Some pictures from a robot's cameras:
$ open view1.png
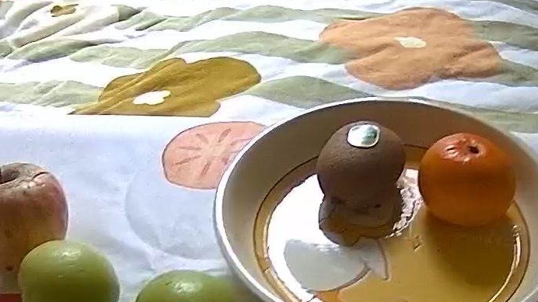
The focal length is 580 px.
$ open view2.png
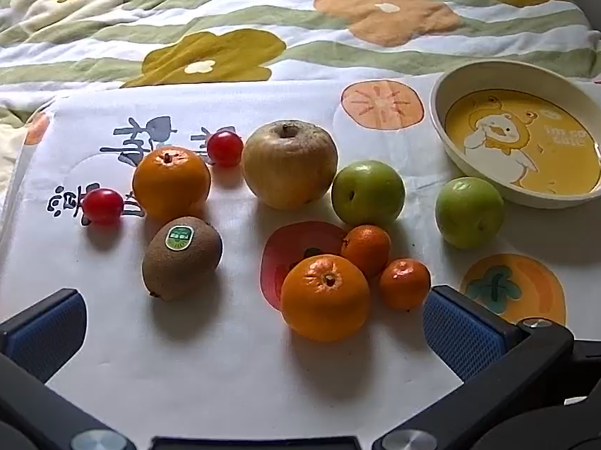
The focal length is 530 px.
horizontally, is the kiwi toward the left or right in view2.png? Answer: left
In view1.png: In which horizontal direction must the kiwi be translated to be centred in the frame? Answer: left
